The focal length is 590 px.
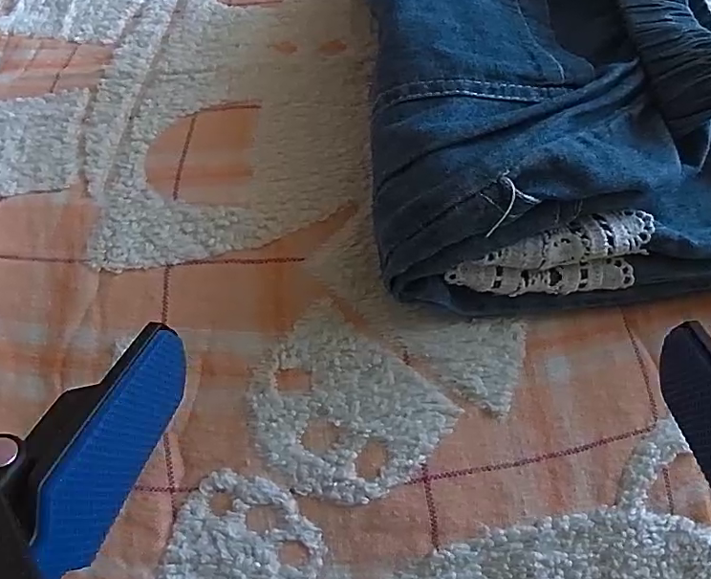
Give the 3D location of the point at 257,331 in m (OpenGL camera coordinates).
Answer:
(-0.032, -0.014, -0.192)

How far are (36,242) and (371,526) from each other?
0.15 metres

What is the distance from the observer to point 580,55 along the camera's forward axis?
0.20m

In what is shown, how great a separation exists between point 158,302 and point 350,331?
0.07 m

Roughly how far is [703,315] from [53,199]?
257 millimetres

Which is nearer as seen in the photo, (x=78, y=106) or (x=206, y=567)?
(x=206, y=567)

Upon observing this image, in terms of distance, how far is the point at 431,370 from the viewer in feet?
0.62

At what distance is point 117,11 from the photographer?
0.885ft

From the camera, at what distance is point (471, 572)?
0.17m

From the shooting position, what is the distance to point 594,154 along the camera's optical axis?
0.16 m

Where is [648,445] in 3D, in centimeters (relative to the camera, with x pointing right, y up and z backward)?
(9.6, -5.7, -17.8)

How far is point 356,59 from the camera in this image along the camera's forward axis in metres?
0.25

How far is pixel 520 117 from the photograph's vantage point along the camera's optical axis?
6.66 inches

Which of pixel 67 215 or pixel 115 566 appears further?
pixel 67 215

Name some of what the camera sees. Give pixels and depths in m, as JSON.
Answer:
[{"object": "blue denim pants", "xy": [564, 116], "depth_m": 0.167}]

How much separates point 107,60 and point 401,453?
22.0cm

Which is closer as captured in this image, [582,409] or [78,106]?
[582,409]

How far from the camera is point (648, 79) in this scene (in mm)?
179
